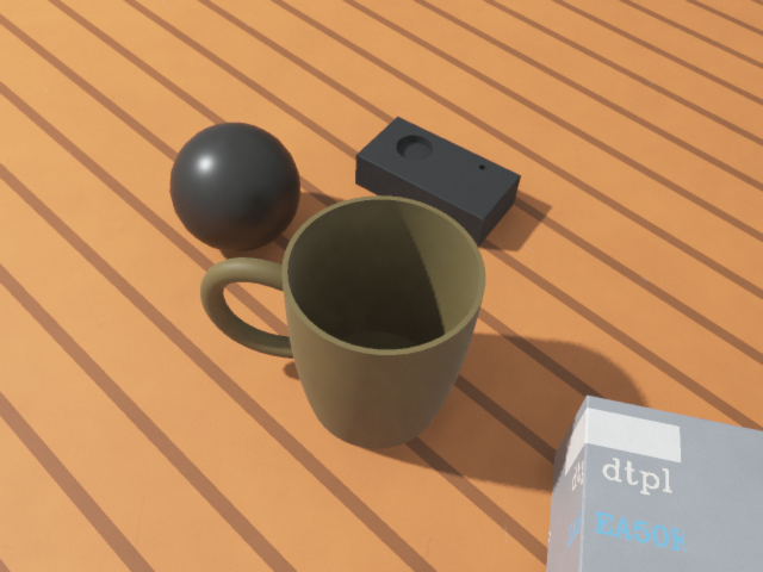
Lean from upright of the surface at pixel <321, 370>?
Approx. 1 deg
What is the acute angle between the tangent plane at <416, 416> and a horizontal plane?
Approx. 84 deg
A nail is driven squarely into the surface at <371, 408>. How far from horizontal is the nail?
Approx. 3 deg
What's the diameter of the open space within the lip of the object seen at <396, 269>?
Approx. 73 millimeters
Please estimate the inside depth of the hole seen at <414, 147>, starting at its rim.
Approx. 5 millimeters
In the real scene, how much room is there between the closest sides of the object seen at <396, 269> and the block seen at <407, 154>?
Approx. 70 millimeters
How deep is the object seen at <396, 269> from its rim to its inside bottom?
Approx. 87 millimeters
